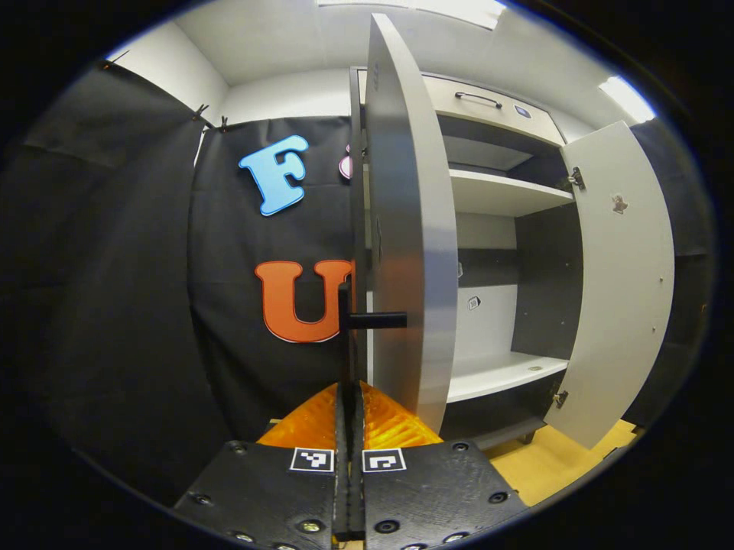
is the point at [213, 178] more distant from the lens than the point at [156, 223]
yes
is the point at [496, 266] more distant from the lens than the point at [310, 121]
no
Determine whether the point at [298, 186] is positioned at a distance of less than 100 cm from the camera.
yes
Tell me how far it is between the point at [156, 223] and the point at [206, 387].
Straight line: 68.0 cm.
